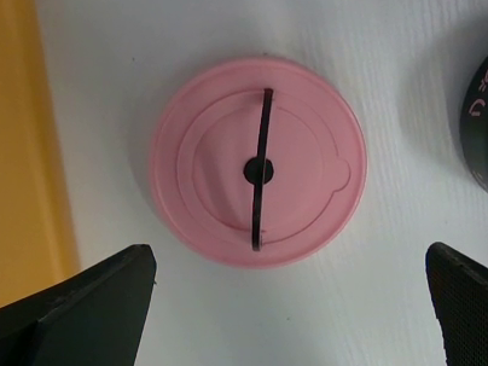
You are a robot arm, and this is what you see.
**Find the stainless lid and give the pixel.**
I can't see the stainless lid here.

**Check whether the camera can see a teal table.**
No

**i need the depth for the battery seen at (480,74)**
I don't see the battery anywhere in the frame.

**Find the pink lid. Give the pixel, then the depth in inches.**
(259,174), 9.7 inches

